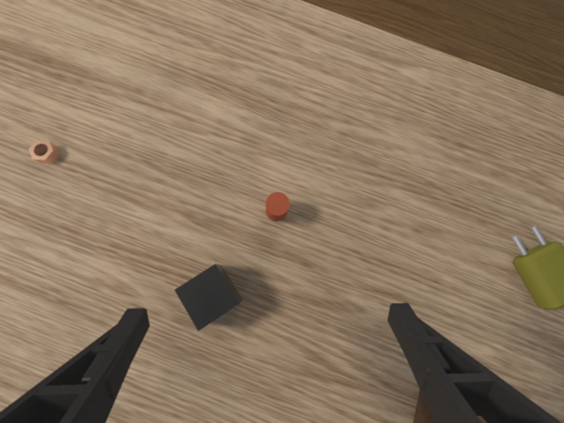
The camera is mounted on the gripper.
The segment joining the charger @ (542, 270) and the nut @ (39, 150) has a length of 15.7 inches.
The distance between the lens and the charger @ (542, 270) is 8.9 inches.
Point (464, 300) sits 9.4 inches from the camera.
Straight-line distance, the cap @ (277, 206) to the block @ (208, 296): 3.0 inches.
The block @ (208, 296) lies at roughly 7.8 inches from the camera.
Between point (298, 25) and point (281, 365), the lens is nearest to point (281, 365).
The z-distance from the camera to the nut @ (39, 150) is 9.5 inches.
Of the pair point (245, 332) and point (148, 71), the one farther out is point (148, 71).
